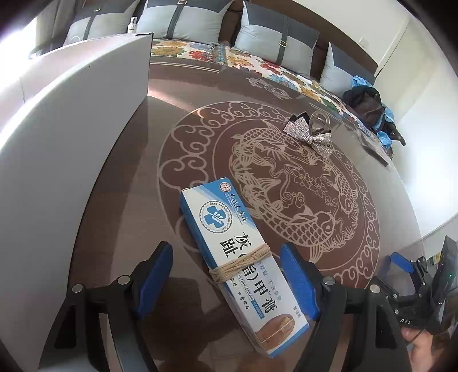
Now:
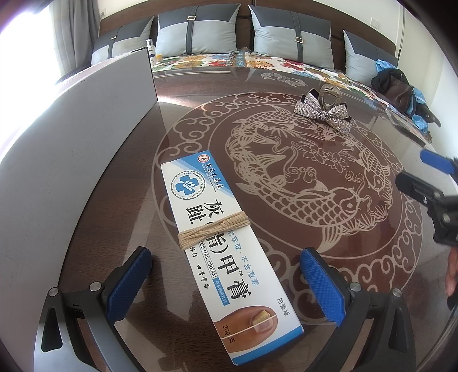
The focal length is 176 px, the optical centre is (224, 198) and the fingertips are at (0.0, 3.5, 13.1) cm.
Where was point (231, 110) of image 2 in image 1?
[227, 122]
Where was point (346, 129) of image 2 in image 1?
[327, 154]
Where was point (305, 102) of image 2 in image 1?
[296, 123]
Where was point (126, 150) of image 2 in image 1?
[120, 154]
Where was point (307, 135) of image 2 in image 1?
[296, 158]
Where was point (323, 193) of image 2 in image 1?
[309, 217]
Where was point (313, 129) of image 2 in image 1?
[299, 152]
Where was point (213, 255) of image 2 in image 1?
[248, 282]
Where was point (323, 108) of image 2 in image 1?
[311, 133]
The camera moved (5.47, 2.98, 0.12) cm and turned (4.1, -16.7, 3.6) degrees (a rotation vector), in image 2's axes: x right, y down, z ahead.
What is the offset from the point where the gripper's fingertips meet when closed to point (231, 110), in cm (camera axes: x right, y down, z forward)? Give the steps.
Same point in image 1: (227, 122)
Lens distortion: small
Without the rotation = (227, 122) rotated by (-4.1, 16.7, -3.6) degrees = (275, 132)
Shift in x = 275 − 231 = 44 px
Pixels from centre = 275 − 224 = 51 px
Depth = (focal length × move right − pixels from centre × move ahead) ÷ shift = (176 × 5.47 − 51 × 0.12) ÷ 44 = (962.72 − 6.12) ÷ 44 = 956.6 ÷ 44 = 21.7 cm
Right of the camera ≈ 0.9 cm
Down from the camera ≈ -11.8 cm
From the fingertips = (right, down, depth) − fingertips = (0.9, -11.8, 21.7) − (0.0, 3.5, 13.1) = (0.9, -15.3, 8.6) cm
Between the fingers? no
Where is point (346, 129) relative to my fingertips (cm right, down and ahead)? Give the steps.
Same point in image 1: (327, 154)
Lens distortion: too large to triangulate
Estimated depth ≈ 19.4 cm
Right of the camera ≈ 17.6 cm
Down from the camera ≈ -9.9 cm
From the fingertips = (right, down, depth) − fingertips = (17.6, -9.9, 19.4) − (0.0, 3.5, 13.1) = (17.6, -13.4, 6.3) cm
Between the fingers? no
